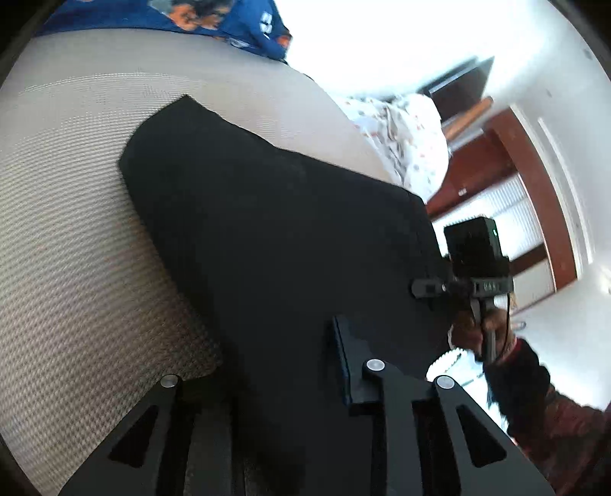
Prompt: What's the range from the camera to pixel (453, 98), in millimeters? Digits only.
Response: 1049

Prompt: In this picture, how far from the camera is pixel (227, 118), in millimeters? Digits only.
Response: 178

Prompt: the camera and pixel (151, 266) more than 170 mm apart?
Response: No

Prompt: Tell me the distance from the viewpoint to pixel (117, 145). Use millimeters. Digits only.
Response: 93

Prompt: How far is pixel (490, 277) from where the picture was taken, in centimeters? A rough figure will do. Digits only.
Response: 22

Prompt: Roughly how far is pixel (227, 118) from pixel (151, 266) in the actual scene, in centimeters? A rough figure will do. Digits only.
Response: 16

